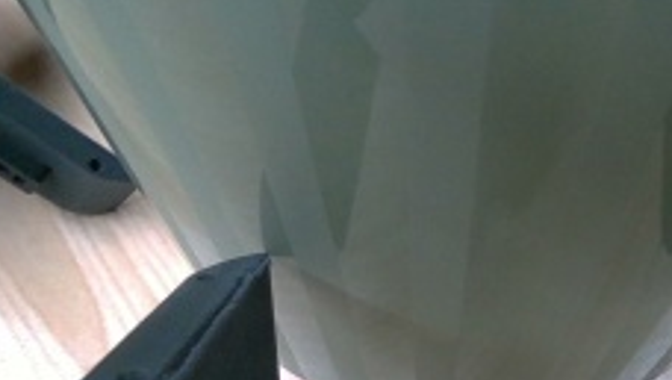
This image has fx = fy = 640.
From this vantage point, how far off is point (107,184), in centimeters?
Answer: I'd say 17.6 cm.
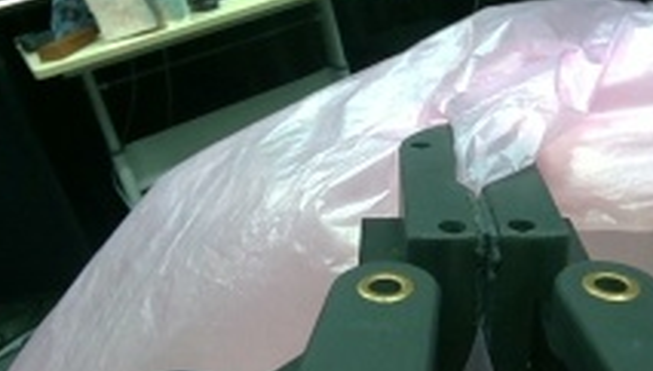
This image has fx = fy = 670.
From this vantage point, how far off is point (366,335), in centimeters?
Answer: I'd say 6.7 cm.
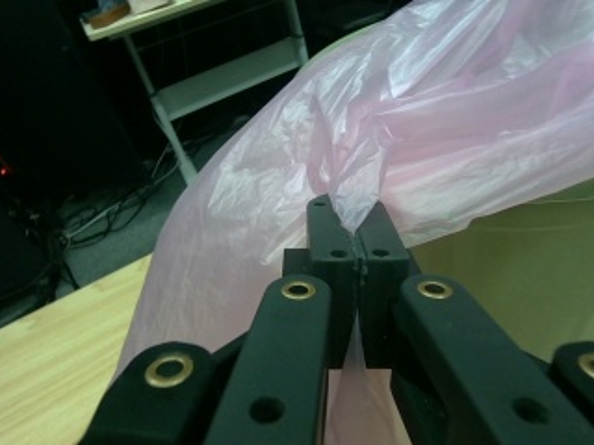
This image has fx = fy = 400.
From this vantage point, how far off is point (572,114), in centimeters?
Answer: I'd say 11.8 cm.
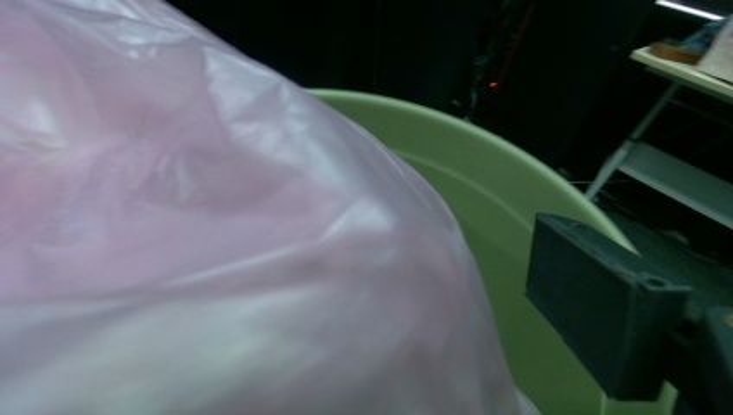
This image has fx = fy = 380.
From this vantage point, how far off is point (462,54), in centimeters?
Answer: I'd say 140.4 cm.
